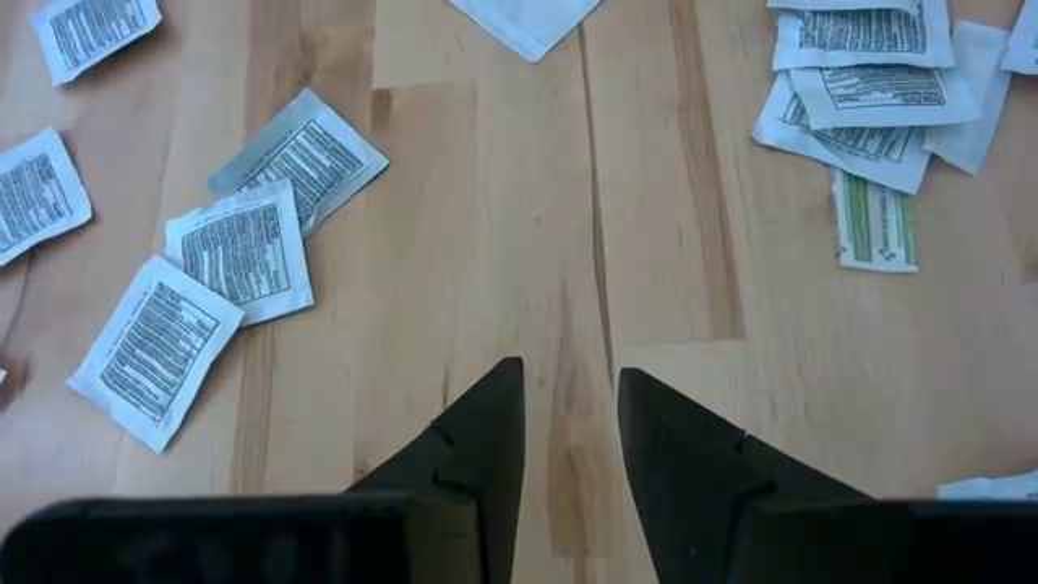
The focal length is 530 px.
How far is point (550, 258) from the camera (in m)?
0.18
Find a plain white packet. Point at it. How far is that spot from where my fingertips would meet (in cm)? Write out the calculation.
Where the fingertips would meet: at (572, 388), depth ~ 11.0 cm
Plain white packet: at (171, 326), depth ~ 19.1 cm
Ahead = object depth - fingertip depth = 19.1 - 11.0 = 8.1 cm
Right of the fingertips ~ -13.9 cm
Down from the fingertips ~ -0.8 cm
Distance = sqrt(ahead**2 + right**2 + down**2) = sqrt(8.1**2 + (-13.9)**2 + (-0.8)**2) = 16.1 cm
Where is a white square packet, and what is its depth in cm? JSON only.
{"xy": [827, 38], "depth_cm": 18.7}
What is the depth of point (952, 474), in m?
0.15
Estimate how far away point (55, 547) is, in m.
0.04
